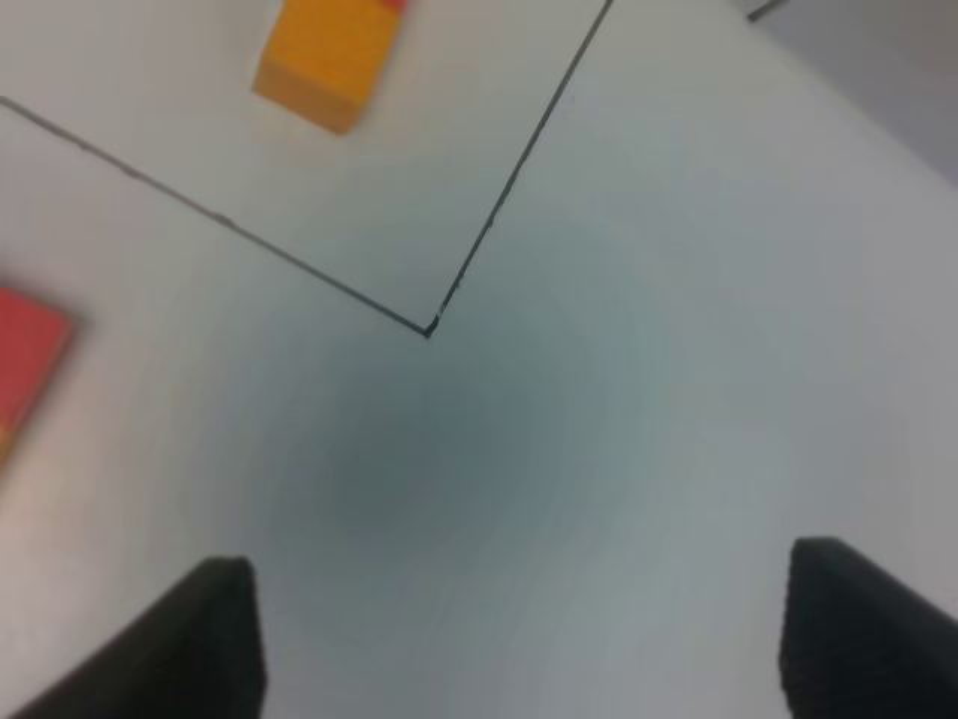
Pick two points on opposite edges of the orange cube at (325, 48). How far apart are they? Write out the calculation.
Actual size ≈ 4.2 cm
Endpoints: (275, 28), (379, 70)
Apparent size = √((379 − 275)² + (70 − 28)²) = 112 px
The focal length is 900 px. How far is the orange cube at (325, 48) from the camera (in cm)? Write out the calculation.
Depth = focal length × actual size ÷ apparent size = 900 × 4.2 ÷ 112 = 33.8 cm
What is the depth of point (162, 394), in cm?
34.6
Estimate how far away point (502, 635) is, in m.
0.382
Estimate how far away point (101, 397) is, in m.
0.339
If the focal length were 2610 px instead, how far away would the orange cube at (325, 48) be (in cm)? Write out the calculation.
Depth = focal length × actual size ÷ apparent size = 2610 × 4.2 ÷ 112 = 97.9 cm
